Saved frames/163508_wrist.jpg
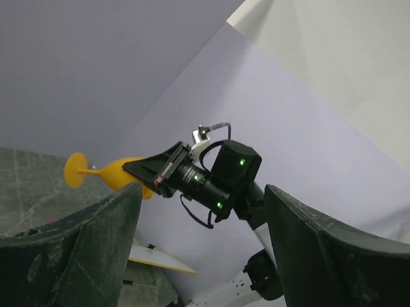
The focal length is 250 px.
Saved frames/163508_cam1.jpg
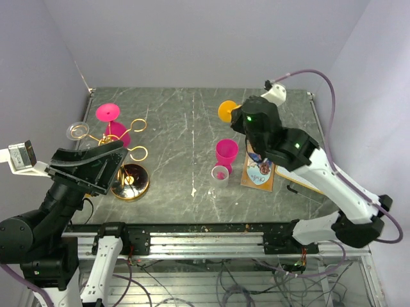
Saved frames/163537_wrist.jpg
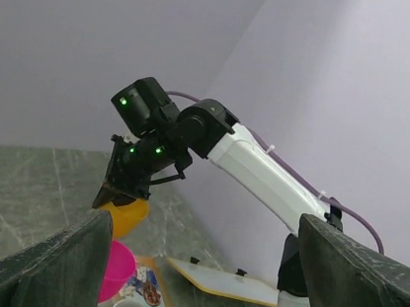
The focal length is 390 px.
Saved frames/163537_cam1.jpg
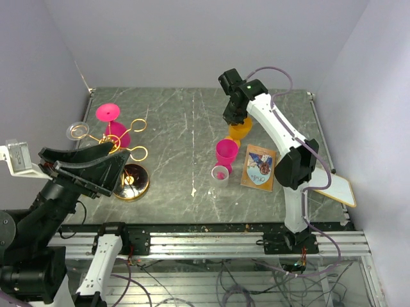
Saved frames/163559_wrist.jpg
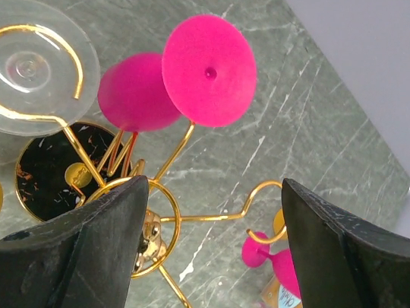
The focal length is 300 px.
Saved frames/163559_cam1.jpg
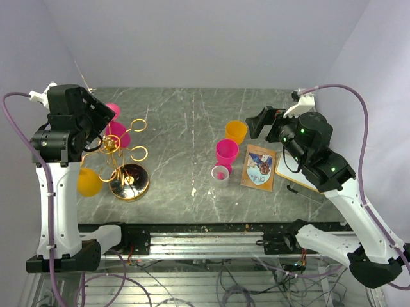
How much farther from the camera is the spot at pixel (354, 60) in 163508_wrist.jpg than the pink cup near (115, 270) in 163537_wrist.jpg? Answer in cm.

26.9 centimetres.

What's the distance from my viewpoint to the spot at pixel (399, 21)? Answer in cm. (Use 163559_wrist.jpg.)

~52.7 centimetres.

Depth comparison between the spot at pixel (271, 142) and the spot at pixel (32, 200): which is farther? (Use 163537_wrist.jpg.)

The spot at pixel (271, 142).

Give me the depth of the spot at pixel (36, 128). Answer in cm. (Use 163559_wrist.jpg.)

~15.4 centimetres.

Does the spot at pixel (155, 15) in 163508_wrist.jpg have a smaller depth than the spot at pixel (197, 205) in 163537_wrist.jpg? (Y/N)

Y.

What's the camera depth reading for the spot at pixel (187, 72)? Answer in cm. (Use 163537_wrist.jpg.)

~110.2 centimetres.

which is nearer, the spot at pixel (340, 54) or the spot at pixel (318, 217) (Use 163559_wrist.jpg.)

The spot at pixel (318, 217).

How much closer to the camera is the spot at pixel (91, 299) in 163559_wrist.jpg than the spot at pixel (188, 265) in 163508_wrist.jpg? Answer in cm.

85.7 centimetres.

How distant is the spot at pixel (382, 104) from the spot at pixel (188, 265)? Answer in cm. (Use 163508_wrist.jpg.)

~89.6 centimetres.

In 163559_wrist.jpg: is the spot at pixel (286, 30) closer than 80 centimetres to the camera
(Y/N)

Y.

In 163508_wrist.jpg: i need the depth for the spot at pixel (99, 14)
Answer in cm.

~70.7 centimetres.

